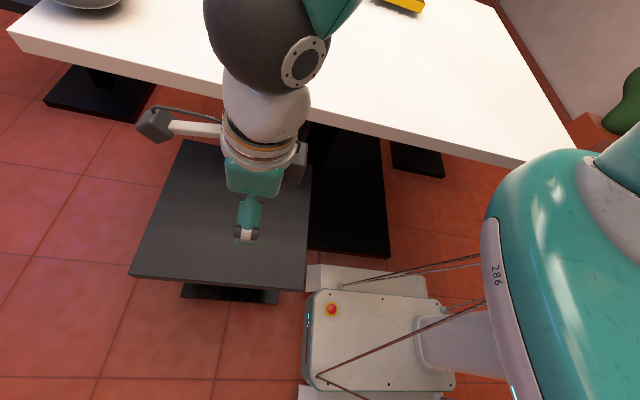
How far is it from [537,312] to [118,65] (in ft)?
2.14

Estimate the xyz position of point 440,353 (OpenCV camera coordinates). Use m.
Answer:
(0.371, 0.472, 0.762)

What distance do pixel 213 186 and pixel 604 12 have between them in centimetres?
403.9

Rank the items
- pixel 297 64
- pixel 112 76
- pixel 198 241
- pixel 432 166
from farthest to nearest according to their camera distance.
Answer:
1. pixel 432 166
2. pixel 112 76
3. pixel 198 241
4. pixel 297 64

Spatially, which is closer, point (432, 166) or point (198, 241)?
point (198, 241)

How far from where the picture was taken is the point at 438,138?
52.5 cm

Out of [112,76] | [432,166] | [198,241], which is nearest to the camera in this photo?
[198,241]

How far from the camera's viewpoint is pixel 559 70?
2.79 metres

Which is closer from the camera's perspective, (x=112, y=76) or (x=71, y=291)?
(x=71, y=291)

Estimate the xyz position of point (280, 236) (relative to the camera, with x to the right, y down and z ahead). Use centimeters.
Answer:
(-10.3, 9.5, 64.6)

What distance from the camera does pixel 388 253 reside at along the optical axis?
1.21m

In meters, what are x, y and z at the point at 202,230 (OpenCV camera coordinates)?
(-0.285, 0.074, 0.601)

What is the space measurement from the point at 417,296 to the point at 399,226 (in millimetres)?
420

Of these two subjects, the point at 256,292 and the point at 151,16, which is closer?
the point at 151,16

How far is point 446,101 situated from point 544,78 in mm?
3459

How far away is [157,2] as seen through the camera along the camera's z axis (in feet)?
1.60

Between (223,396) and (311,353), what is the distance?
1.173 ft

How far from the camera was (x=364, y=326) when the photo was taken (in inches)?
33.89

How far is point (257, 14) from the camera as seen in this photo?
11.5cm

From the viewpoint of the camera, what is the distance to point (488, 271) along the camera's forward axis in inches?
11.40

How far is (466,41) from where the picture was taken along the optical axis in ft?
2.63

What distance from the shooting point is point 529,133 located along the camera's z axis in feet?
2.09

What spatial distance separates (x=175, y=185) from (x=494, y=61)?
1019 millimetres
